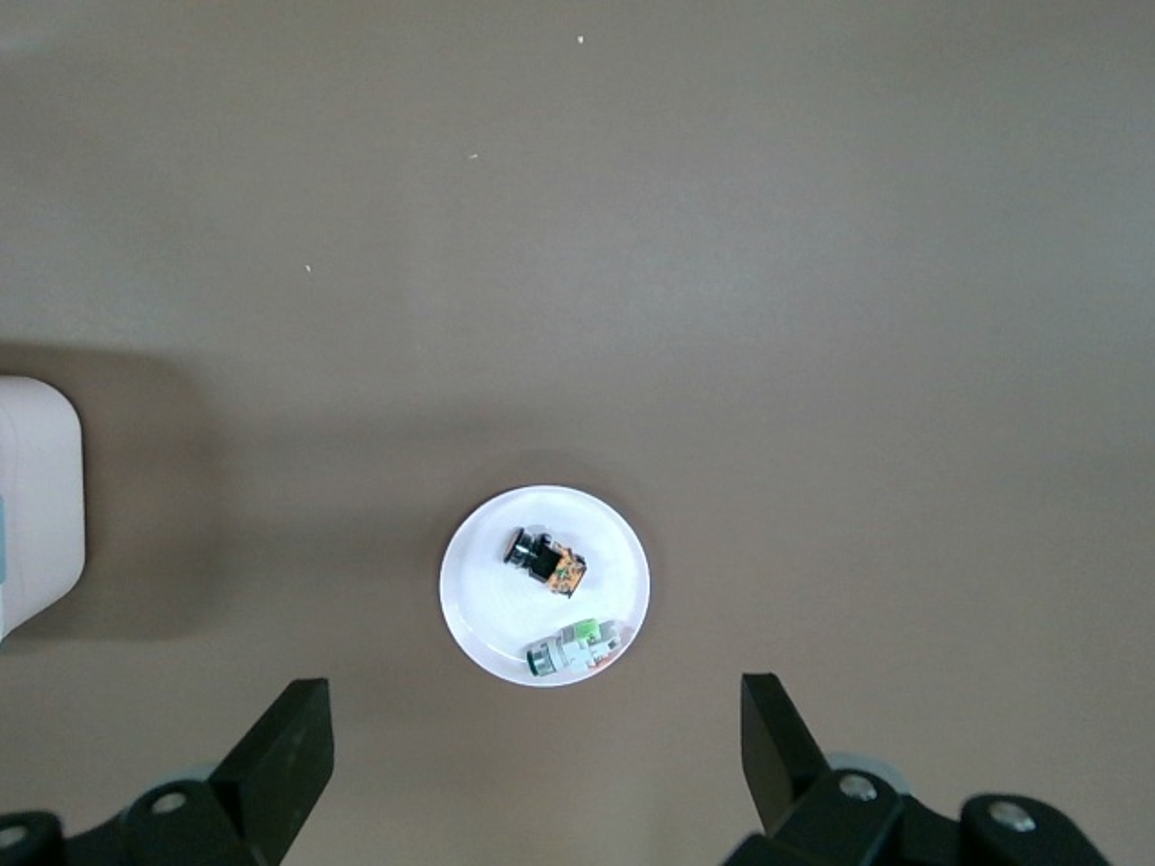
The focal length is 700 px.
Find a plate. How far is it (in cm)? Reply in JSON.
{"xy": [498, 612], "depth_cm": 63.0}
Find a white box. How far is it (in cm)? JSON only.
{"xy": [42, 468], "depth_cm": 53.1}
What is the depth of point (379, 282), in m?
0.592
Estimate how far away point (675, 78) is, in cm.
57.9
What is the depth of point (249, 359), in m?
0.596
